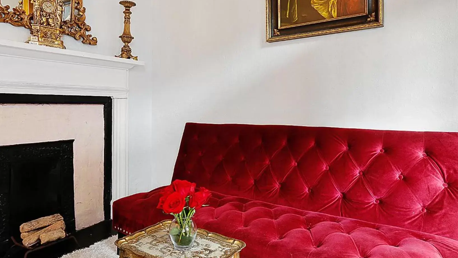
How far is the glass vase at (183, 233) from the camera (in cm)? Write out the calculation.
Opposite edges: (175, 218), (175, 249)
True size ≈ 12.7 cm
Size in pixels = 249 - 218 = 31 px
Focal length ≈ 320 px
Depth = focal length × true size / size in pixels = 320 × 12.7 / 31 = 131.1 cm
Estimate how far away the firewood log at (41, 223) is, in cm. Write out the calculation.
Opposite edges: (19, 228), (63, 217)
True size ≈ 34.1 cm
Size in pixels = √((63 - 19)² + (228 - 217)²) = 45 px
Depth = focal length × true size / size in pixels = 320 × 34.1 / 45 = 242.5 cm
